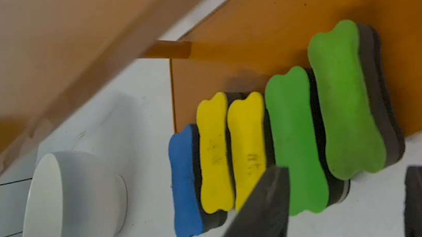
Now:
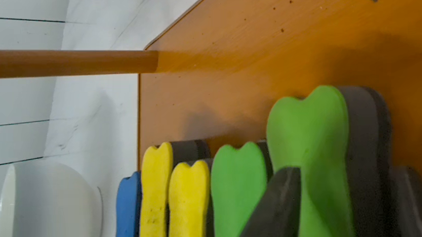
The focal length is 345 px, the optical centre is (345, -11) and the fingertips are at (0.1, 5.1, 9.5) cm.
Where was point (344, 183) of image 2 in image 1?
[359, 65]
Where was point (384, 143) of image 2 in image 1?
[376, 49]
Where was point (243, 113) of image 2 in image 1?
[277, 64]
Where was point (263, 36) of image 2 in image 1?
[290, 11]
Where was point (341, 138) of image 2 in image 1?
[355, 44]
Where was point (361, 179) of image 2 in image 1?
[368, 61]
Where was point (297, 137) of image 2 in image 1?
[329, 51]
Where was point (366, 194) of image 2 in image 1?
[370, 71]
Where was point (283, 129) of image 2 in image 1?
[320, 50]
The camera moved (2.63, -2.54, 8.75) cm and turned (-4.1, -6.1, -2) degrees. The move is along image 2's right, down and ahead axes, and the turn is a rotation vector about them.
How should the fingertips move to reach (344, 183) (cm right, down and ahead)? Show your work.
Same point in image 1: (359, 65)
Lens distortion: small
With the camera's turn undone = (359, 65) rotated by (4.1, 6.1, 2) degrees = (393, 41)
Disparity in y = 41 - 183 = -142 px
Pixels from centre = 41 - (-11) = 52 px
Depth = (focal length × move down - pixels from centre × move ahead) / disparity = (345 × (-2.54) - 52 × 8.75) / (-142) = (-876.3 - 455) / (-142) = -1331.3 / (-142) = 9.4 cm
Right of the camera ≈ 0.0 cm
Down from the camera ≈ 4.9 cm
From the fingertips = (right, down, depth) - fingertips = (0.0, 4.9, 9.4) - (0.1, 5.1, 9.5) = (-0.1, -0.2, -0.1) cm
Between the fingers? yes
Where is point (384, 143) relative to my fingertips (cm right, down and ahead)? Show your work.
Same point in image 1: (376, 49)
Lens distortion: small
With the camera's turn undone = (376, 49) rotated by (4.1, 6.1, 2) degrees = (411, 26)
Disparity in y = 26 - 143 = -117 px
Pixels from centre = 26 - (-11) = 37 px
Depth = (focal length × move down - pixels from centre × move ahead) / disparity = (345 × (-2.54) - 37 × 8.75) / (-117) = (-876.3 - 323.75) / (-117) = -1200.05 / (-117) = 10.3 cm
Right of the camera ≈ 1.2 cm
Down from the camera ≈ 4.3 cm
From the fingertips = (right, down, depth) - fingertips = (1.2, 4.3, 10.3) - (0.1, 5.1, 9.5) = (1.1, -0.8, 0.8) cm
Between the fingers? maybe
